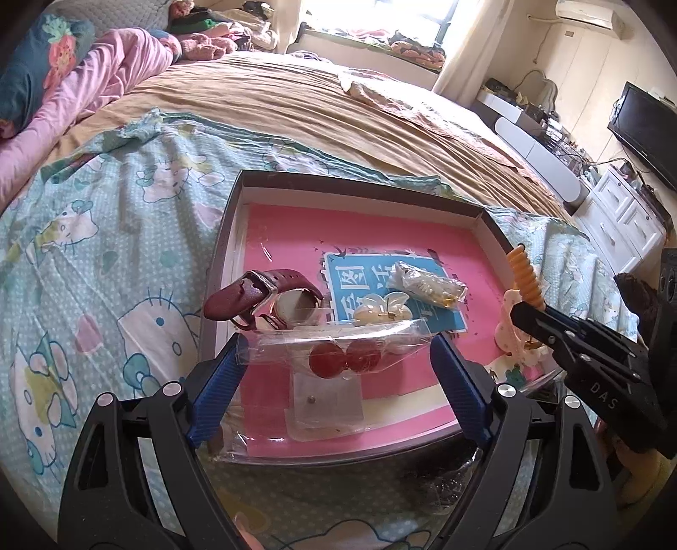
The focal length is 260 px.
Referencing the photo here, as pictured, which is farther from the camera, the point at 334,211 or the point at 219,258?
the point at 334,211

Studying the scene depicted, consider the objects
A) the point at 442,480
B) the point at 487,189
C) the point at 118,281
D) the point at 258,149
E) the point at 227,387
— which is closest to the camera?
the point at 227,387

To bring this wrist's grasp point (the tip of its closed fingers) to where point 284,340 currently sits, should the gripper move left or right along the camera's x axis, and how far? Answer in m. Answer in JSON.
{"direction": "left", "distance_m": 0.023}

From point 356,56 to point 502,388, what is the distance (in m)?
2.864

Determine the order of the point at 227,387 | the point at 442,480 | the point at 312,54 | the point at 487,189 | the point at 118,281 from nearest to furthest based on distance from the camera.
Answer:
the point at 227,387, the point at 442,480, the point at 118,281, the point at 487,189, the point at 312,54

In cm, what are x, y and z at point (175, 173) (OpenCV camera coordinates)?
(-19.1, -11.3, 24.8)

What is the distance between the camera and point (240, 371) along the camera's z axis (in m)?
0.100

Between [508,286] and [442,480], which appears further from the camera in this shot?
[508,286]

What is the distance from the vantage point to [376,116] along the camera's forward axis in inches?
22.32

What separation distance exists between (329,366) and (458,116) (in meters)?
1.255

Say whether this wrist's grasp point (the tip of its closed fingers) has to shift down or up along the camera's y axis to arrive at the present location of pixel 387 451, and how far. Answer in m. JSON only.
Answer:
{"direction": "down", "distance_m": 0.053}

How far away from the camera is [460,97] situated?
205.4 cm

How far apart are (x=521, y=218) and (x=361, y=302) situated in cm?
43.5

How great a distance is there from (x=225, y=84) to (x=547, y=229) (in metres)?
0.875

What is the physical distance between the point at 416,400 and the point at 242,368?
12.1cm

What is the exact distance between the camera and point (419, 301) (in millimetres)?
216

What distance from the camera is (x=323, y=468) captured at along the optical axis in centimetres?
11.8

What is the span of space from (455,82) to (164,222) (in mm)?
2897

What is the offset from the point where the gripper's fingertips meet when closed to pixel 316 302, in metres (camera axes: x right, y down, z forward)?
(-0.014, -0.013, 0.048)

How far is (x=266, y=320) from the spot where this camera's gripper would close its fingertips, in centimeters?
5.0

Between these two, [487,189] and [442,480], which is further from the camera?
[487,189]

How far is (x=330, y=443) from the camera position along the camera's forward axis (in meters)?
0.127

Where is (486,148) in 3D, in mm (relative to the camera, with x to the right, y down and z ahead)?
(497, -406, 699)

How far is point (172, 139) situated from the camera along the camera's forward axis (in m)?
0.297

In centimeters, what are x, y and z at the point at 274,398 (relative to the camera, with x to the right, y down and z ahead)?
(-3.8, 7.7, 14.0)

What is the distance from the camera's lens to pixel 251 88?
1.762 feet

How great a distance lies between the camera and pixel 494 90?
1891 mm
